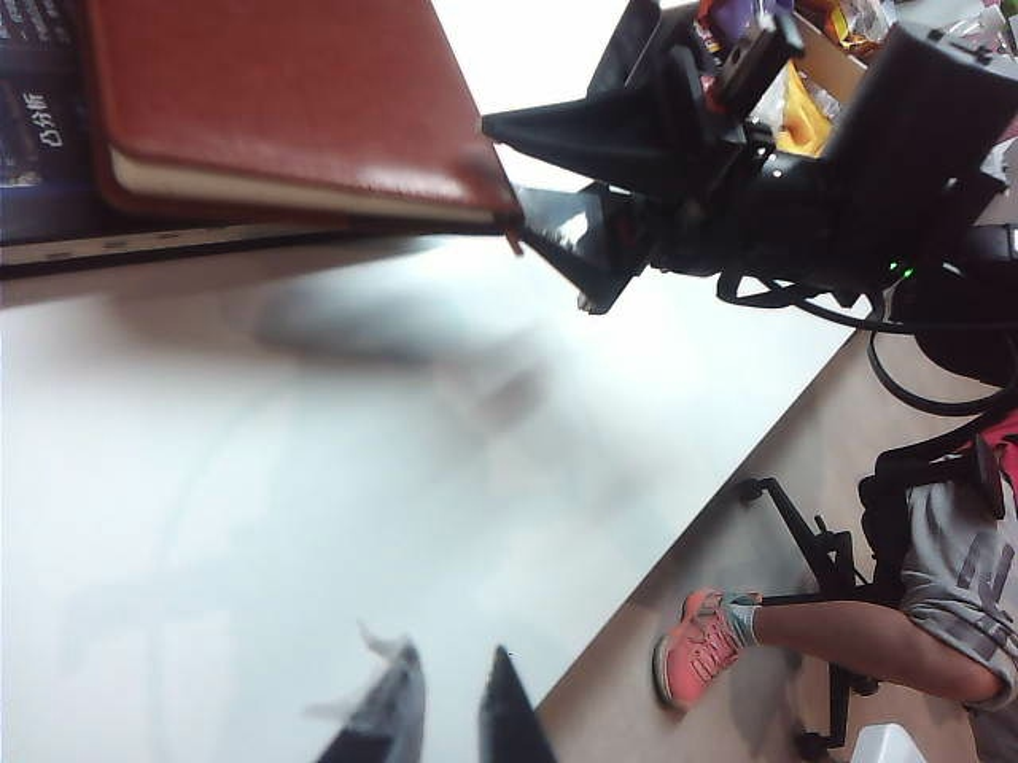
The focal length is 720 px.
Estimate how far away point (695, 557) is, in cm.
166.7
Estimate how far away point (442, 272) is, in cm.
37.9
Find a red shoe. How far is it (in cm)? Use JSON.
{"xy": [697, 647], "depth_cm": 143.6}
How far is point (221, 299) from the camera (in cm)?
28.6
